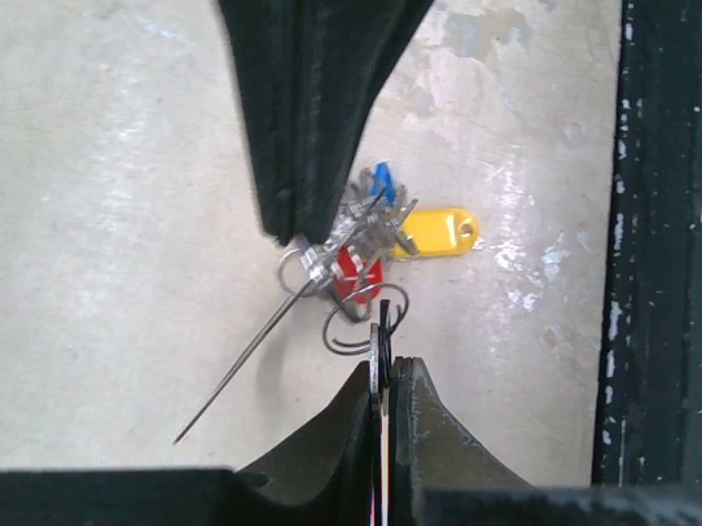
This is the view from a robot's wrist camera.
### In pixel coordinates, is x of the thin key located at (x=294, y=297) minus x of the yellow tag located at (x=443, y=228) negative or positive?
a. positive b. negative
b

### In a swap of the yellow tag located at (x=443, y=228) and the thin key located at (x=294, y=297), is the yellow tag located at (x=443, y=228)'s trip across the image toward the left or right?
a. right b. left
b

